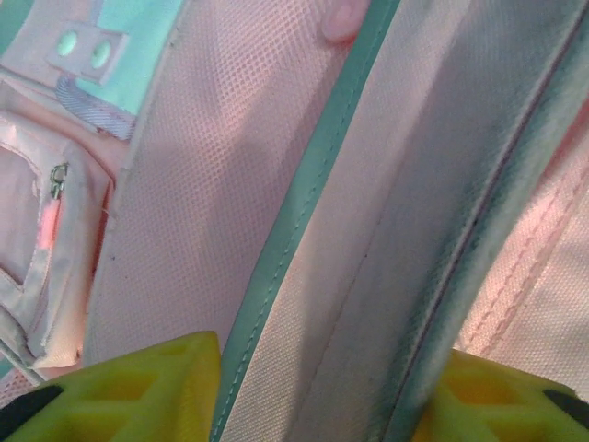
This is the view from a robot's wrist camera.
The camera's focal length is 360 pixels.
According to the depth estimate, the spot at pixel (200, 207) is 0.123 meters from the camera.
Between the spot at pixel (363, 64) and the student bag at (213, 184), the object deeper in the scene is the student bag at (213, 184).
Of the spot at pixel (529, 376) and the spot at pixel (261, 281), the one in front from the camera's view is the spot at pixel (529, 376).
